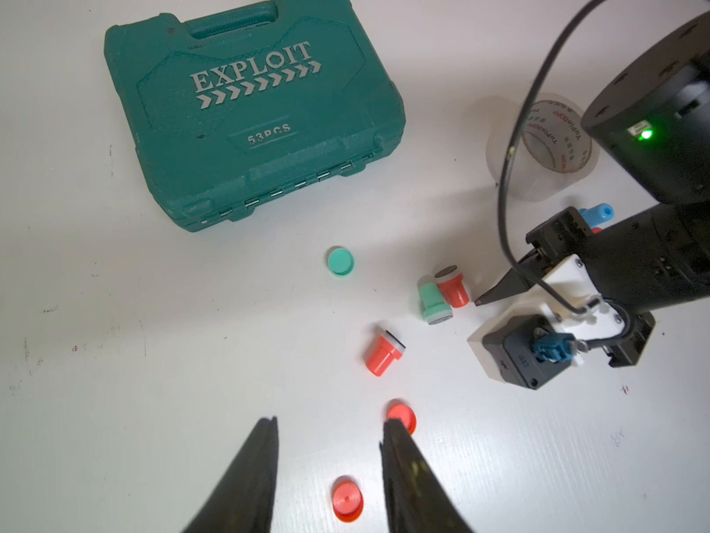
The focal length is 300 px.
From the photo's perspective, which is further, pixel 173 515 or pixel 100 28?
pixel 100 28

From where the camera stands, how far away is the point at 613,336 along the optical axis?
195 mm

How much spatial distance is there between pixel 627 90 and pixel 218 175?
258 millimetres

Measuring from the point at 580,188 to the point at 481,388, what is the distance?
0.835 ft

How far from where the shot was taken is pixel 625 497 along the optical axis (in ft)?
0.988

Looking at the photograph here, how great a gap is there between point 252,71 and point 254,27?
0.162ft

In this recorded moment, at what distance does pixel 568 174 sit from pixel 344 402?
305 millimetres

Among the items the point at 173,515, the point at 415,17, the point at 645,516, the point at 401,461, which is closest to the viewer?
the point at 401,461

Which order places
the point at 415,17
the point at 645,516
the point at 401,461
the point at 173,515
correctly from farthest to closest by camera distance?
the point at 415,17 → the point at 645,516 → the point at 173,515 → the point at 401,461

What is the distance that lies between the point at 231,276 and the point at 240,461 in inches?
8.91

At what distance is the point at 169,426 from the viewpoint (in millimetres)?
240

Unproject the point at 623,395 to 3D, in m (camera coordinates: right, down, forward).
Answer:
(0.270, 0.122, 0.324)

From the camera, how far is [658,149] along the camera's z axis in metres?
0.139

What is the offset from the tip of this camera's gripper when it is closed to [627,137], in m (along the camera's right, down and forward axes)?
(0.128, -0.104, 0.048)

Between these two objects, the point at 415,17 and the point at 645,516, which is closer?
the point at 645,516

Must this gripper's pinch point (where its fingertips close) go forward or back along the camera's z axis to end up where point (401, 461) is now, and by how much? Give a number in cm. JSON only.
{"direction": "back", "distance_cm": 1.9}

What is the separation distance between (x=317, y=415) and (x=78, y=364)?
212 millimetres

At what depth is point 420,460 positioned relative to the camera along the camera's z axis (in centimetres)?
7.7

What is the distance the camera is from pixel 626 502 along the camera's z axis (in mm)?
300

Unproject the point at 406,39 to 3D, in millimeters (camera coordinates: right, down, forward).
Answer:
(63, -267, 379)

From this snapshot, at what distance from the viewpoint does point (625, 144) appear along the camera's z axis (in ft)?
0.475

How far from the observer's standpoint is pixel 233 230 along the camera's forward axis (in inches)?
11.30

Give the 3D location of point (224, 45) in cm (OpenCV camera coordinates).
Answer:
(-12.5, -19.6, 27.1)

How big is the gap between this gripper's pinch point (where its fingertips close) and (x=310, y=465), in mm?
197

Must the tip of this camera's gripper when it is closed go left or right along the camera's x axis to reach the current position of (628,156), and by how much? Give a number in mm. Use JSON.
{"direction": "right", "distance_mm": 133}

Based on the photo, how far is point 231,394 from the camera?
25.5cm

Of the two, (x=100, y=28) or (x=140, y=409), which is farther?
(x=100, y=28)
